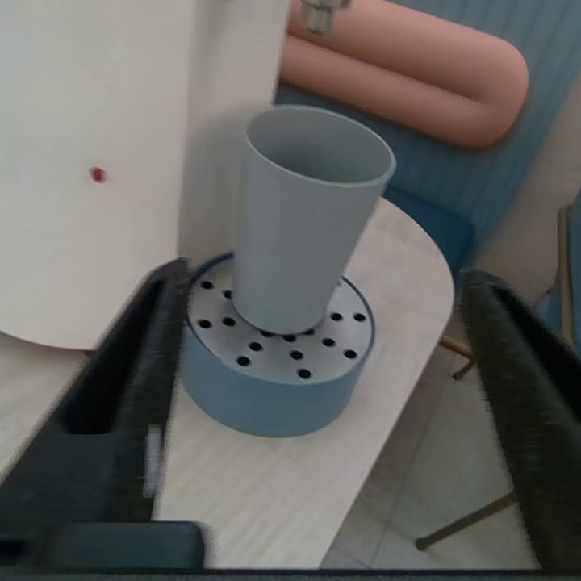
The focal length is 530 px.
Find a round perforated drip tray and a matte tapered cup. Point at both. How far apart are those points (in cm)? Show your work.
Round perforated drip tray: at (307, 357), depth ~ 30.3 cm
Matte tapered cup: at (319, 166), depth ~ 29.9 cm
Difference across the image ~ 11.0 cm
Depth difference = 30.3 - 29.9 = 0.4 cm
Total distance = sqrt(difference across the image**2 + depth difference**2) = sqrt(11.0**2 + 0.4**2) = 11.0 cm
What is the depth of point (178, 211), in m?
0.275
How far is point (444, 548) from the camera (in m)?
1.068
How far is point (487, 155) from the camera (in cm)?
117.4
